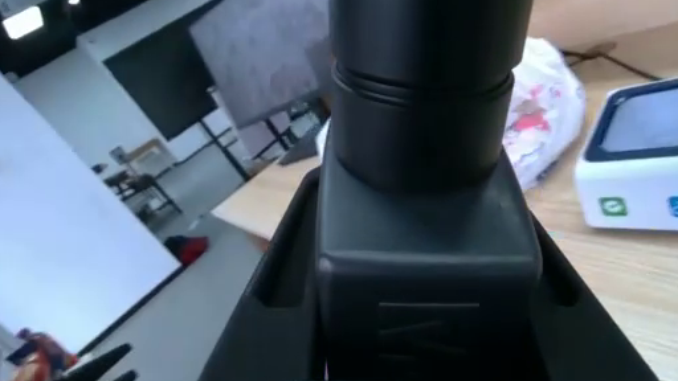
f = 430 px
Input: what depth is the black bottle seen at column 433, row 221 at
Measure in centimeters.
Output: 7.3 centimeters.
Input: I'd like the distance from the camera to the scanner seen at column 672, row 155. Measure in centimeters.
Output: 26.7 centimeters.
Input: What's the camera depth reading for the spot at pixel column 44, row 224, in centimeters?
Output: 315.3 centimeters.
Input: Out of the spot at pixel column 94, row 319 and the spot at pixel column 464, row 273, which one is the farther away?
Output: The spot at pixel column 94, row 319.
Input: What's the camera's distance to the spot at pixel column 628, row 318, in centimeters?
Output: 27.1 centimeters.
Input: The spot at pixel column 650, row 171 — depth, in centimeters?
Output: 27.3 centimeters.
Input: If I drew a straight line from the spot at pixel column 464, row 273 to the black bottle seen at column 433, row 221, how long would it be, in centimeters?
Output: 1.0 centimeters.
